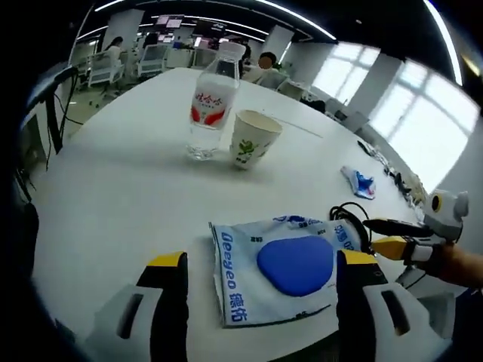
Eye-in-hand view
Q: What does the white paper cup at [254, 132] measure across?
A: 5.7 cm
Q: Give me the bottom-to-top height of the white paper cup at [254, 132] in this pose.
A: 8.1 cm
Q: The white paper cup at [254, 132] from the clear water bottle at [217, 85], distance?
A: 8.0 cm
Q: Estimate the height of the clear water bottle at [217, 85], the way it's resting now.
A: 16.6 cm
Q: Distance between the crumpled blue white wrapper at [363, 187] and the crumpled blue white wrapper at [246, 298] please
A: 46.8 cm
